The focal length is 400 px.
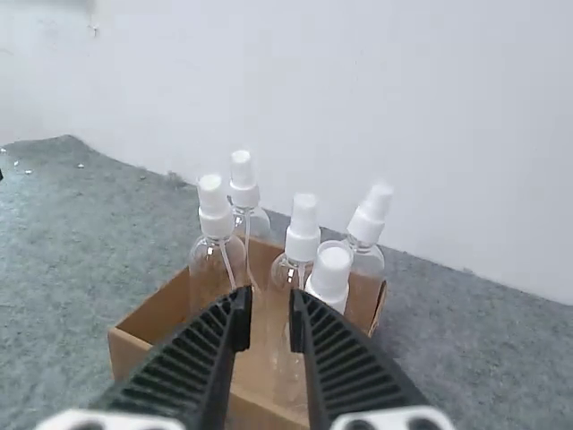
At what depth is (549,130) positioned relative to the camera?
377 millimetres

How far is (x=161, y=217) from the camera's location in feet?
1.673

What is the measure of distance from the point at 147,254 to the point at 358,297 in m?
0.233

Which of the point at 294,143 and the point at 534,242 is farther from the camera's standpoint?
the point at 294,143

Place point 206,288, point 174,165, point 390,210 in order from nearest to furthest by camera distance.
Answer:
1. point 206,288
2. point 390,210
3. point 174,165

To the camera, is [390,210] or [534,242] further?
[390,210]

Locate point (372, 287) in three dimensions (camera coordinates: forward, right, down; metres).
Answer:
(0.348, 0.066, 0.061)

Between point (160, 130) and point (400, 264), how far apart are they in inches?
15.20

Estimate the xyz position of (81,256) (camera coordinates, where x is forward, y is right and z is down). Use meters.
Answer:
(0.425, -0.223, 0.043)

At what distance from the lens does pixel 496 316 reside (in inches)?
15.79

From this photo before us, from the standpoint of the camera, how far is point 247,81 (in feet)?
1.624

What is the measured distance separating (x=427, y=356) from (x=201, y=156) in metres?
0.393

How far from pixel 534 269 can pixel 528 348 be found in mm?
101

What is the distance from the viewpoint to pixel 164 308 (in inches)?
12.67

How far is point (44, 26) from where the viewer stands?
61.0cm

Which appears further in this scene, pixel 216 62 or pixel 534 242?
pixel 216 62

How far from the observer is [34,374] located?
295 mm

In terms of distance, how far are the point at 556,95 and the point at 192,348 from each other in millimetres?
397

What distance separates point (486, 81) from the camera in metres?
0.383

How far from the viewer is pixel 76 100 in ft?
2.117

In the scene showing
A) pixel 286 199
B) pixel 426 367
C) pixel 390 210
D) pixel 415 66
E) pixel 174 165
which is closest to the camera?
pixel 426 367

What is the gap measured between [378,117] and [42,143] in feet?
1.799

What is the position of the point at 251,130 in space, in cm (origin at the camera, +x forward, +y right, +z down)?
(52.1, -5.6, -11.0)
